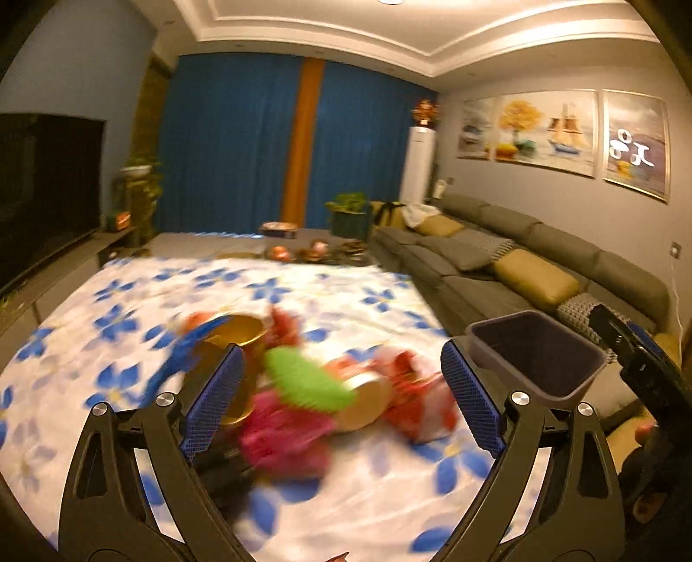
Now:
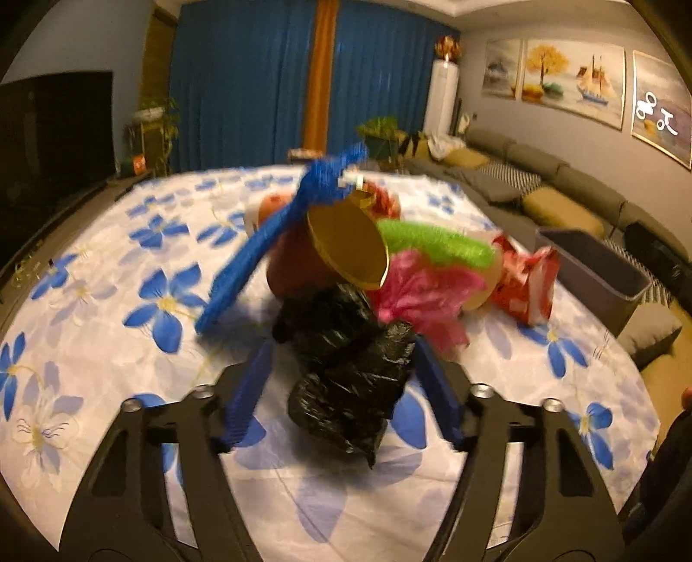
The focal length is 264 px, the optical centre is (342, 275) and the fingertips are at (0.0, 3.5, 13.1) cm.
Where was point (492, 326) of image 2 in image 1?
[376, 444]
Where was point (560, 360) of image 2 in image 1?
[451, 477]
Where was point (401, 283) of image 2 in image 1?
[262, 418]
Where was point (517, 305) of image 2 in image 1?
[406, 426]
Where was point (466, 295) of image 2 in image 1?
[313, 435]
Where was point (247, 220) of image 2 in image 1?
[175, 333]
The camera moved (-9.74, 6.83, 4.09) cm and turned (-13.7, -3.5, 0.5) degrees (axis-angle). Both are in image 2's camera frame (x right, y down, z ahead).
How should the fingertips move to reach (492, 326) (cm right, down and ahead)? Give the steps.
In image 1: (376, 444)
Lens distortion: too large to triangulate
Depth by eye ≈ 23.0 cm
Right of the camera ≈ 15.0 cm
Down from the camera ≈ 5.2 cm
Offset = (right, down, depth) - fingertips = (15.0, 5.2, 23.0) - (0.0, 3.5, 13.1) = (15.0, 1.7, 9.9) cm
Between the fingers? no
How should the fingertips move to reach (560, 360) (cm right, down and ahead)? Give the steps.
In image 1: (451, 477)
Lens distortion: too large to triangulate
Depth by eye ≈ 19.2 cm
Right of the camera ≈ 22.6 cm
Down from the camera ≈ 8.9 cm
Offset = (right, down, depth) - fingertips = (22.6, 8.9, 19.2) - (0.0, 3.5, 13.1) = (22.6, 5.4, 6.1) cm
Between the fingers? no
